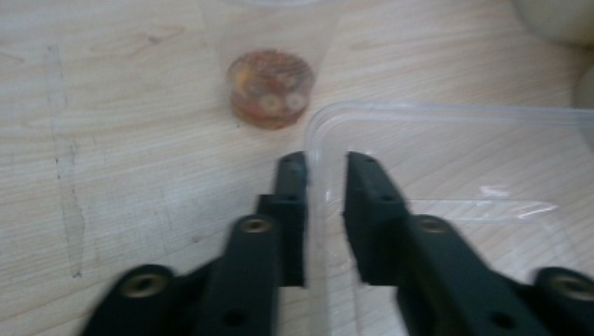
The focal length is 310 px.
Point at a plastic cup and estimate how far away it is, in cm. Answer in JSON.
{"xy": [269, 34], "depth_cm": 21.6}
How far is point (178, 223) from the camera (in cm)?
15.4
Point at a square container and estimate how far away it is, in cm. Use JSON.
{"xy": [489, 165], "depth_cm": 18.1}
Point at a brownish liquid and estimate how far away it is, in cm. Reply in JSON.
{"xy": [269, 86], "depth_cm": 16.7}
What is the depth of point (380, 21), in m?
0.232
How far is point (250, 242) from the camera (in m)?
0.068
